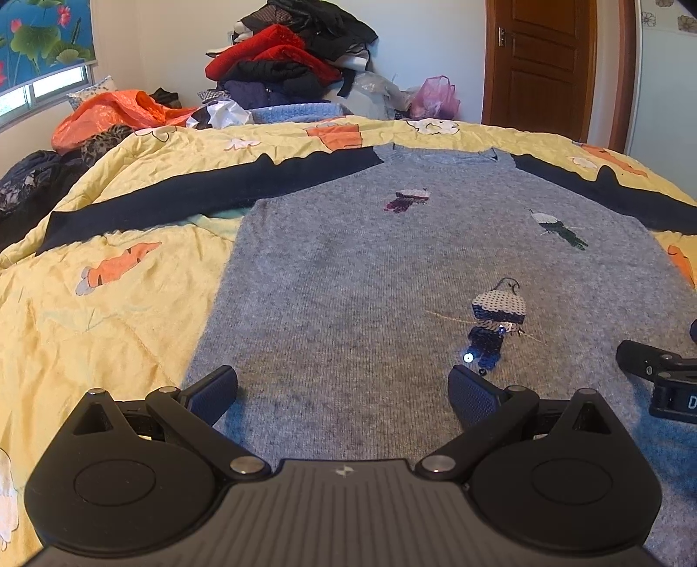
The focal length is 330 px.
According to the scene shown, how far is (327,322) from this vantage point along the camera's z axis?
7.26 inches

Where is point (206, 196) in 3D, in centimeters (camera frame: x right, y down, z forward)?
(-15.0, -10.5, 32.8)

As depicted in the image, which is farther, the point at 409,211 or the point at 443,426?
the point at 409,211

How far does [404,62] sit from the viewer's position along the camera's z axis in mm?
1766

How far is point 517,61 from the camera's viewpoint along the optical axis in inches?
61.42

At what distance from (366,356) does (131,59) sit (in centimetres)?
296.0

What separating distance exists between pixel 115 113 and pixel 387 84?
1439mm

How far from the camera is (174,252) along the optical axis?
259mm

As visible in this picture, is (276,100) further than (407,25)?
No

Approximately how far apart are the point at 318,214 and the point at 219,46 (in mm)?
2426

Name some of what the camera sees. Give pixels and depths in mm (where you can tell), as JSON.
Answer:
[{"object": "orange bag", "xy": [109, 114], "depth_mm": 617}, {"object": "wooden door", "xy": [540, 65], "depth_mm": 1530}, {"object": "window", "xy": [44, 87]}, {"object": "yellow quilt", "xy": [87, 305], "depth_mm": 212}, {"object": "pink bag", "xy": [435, 96], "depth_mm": 1617}, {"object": "grey knit sweater", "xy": [348, 271], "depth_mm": 221}]

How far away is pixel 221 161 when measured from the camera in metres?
0.424

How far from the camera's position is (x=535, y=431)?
0.080 meters

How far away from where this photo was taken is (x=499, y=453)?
0.058m

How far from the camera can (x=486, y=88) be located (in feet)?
5.819

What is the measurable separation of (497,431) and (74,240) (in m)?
0.457

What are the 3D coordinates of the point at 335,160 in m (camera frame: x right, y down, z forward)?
(-0.009, -0.168, 0.396)

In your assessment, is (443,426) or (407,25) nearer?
(443,426)
